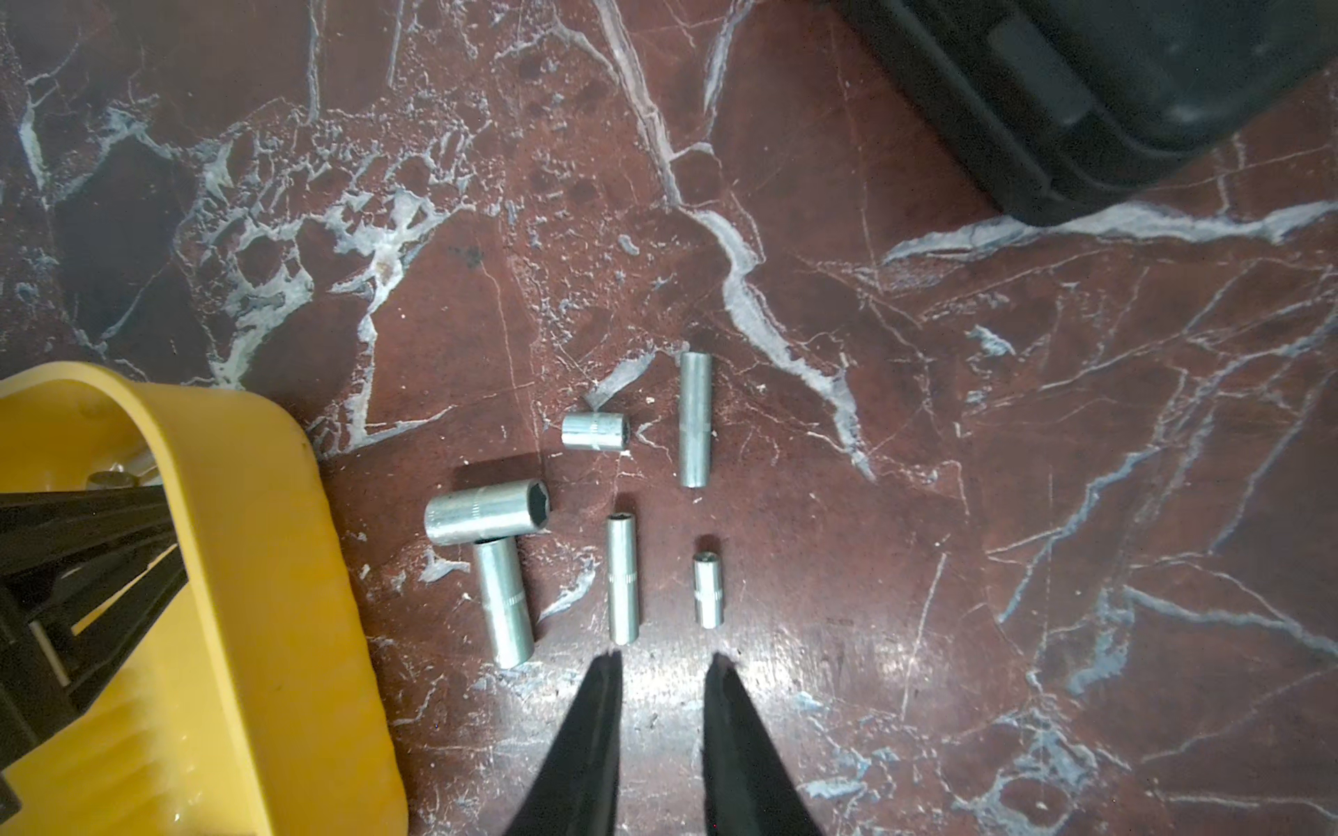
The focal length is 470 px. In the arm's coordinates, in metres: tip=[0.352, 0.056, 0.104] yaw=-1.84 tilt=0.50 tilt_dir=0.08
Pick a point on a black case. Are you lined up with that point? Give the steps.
Black case: at (1087, 95)
Going straight down, the gripper lands at: (702, 552)
Error right in the image ≈ 0.093 m
Error up in the image ≈ 0.119 m
Image right, in the arm's axes = (cos(yaw), sin(yaw)) = (cos(-1.84), sin(-1.84)) = (-0.266, -0.964)
Image up, in the arm's axes = (-sin(yaw), cos(yaw)) = (0.964, -0.266)
Move = error right * image right + error up * image up = 0.093 * (-0.266, -0.964) + 0.119 * (0.964, -0.266) = (0.090, -0.121) m
New position = tip + move = (0.352, 0.056) + (0.090, -0.121) = (0.442, -0.065) m
Length of the move = sqrt(0.090^2 + (-0.121)^2) = 0.151 m
Lined up (within 0.02 m)? 0.151 >= 0.02, so no
